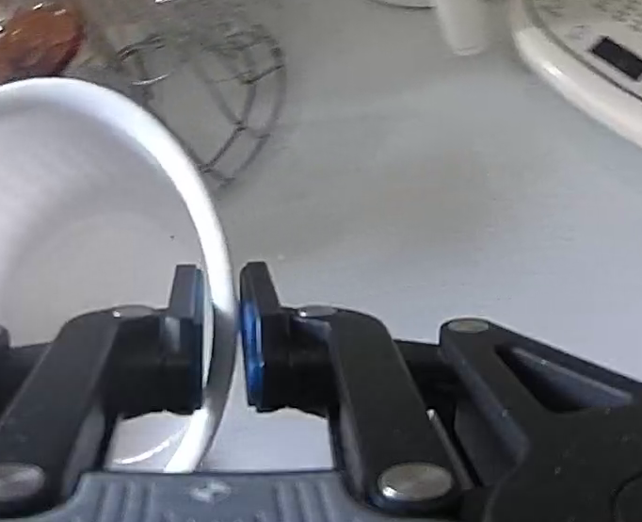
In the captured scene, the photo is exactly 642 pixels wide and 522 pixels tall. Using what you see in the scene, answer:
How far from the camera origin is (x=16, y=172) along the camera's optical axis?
0.526ft

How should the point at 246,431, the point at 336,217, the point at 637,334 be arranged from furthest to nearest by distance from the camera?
the point at 336,217 → the point at 246,431 → the point at 637,334

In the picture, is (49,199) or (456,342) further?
(49,199)

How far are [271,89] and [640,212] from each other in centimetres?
22.8

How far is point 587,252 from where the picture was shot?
12.13 inches

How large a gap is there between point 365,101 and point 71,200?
0.25 m

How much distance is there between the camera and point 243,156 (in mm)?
397

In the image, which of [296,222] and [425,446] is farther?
[296,222]

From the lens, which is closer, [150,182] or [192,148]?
[150,182]

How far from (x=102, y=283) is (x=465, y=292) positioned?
19.5 cm

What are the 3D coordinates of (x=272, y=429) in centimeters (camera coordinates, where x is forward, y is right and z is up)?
(32.4, -2.1, -8.0)

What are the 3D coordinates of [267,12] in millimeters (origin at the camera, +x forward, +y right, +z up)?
(449, -34, 167)

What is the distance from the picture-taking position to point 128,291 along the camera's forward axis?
0.553 feet

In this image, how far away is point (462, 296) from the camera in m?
0.32

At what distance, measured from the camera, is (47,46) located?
0.29m

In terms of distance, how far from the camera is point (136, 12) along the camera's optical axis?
1.136 feet

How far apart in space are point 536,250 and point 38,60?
24.8 centimetres

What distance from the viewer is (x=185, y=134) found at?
419 millimetres

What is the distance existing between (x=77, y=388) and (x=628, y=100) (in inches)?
11.31

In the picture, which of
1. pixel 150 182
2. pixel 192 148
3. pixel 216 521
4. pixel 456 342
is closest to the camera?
pixel 216 521

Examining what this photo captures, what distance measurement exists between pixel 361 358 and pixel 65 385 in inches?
1.45

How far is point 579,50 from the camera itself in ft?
1.03

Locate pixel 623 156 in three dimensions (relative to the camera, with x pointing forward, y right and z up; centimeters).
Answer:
(32.0, 15.1, 4.4)
